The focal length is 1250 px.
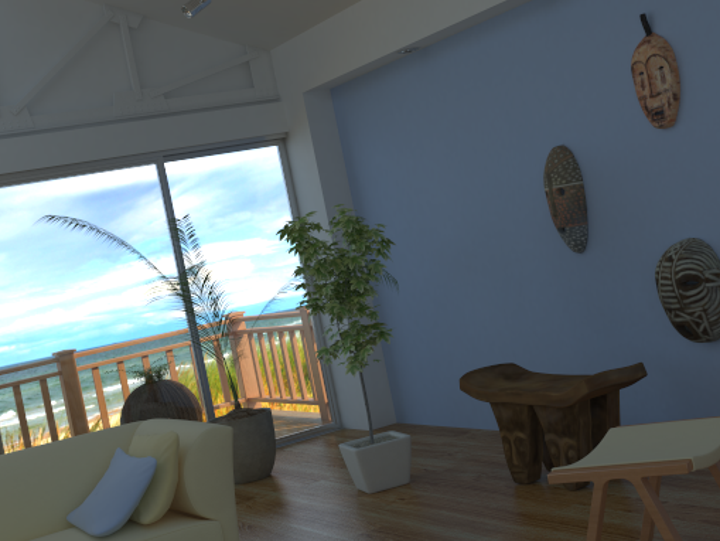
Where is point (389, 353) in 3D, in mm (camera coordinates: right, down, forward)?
(193, 530, 8066)

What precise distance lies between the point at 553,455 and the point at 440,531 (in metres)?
0.63

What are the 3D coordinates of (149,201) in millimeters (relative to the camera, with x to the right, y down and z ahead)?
(-1312, -430, 7880)

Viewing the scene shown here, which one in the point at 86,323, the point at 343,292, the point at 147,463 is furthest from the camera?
the point at 86,323

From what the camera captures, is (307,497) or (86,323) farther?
(86,323)

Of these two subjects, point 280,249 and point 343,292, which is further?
point 280,249

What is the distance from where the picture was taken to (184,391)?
25.9 feet

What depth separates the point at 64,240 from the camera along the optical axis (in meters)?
7.62

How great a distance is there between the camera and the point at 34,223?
7548 mm

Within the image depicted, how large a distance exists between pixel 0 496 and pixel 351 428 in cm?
360

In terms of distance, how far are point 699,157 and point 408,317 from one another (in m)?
2.83

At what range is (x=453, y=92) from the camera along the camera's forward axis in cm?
685

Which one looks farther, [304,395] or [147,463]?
[304,395]

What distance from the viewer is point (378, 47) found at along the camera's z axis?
7072 millimetres

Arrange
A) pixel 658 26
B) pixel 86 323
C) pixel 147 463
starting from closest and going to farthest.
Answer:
pixel 147 463 → pixel 658 26 → pixel 86 323

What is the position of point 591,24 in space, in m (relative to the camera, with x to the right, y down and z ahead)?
(1.07, -1.14, 5.74)

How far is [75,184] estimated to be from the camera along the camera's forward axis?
7675mm

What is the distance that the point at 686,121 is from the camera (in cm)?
532

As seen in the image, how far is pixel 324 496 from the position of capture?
629 cm

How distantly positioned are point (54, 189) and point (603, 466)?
4.78 metres

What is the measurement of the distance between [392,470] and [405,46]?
2.31 metres

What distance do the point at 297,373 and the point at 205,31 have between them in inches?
90.5

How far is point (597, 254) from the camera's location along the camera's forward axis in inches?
237
